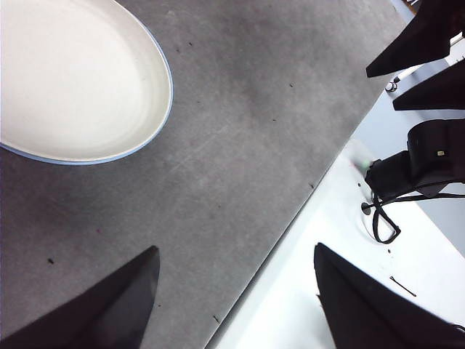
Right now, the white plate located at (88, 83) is 270 mm from the gripper tips.
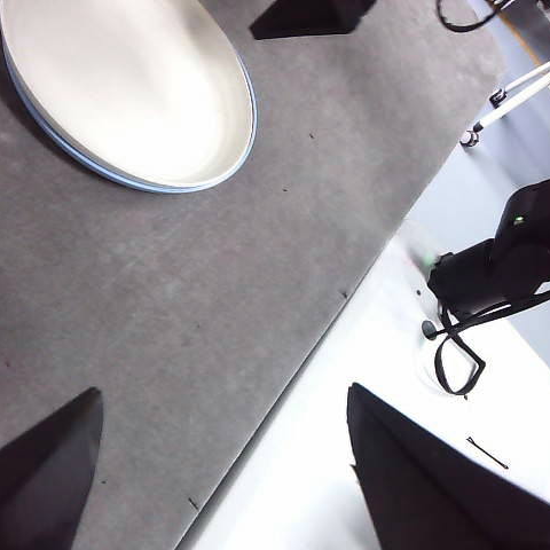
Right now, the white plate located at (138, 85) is 347 mm from the gripper tips.
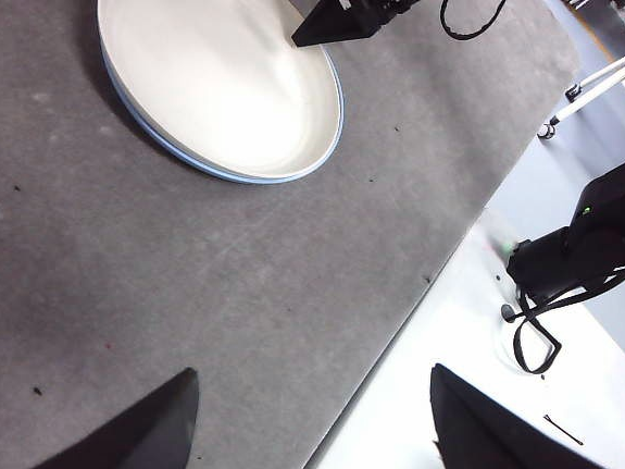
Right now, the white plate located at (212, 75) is 342 mm from the gripper tips.
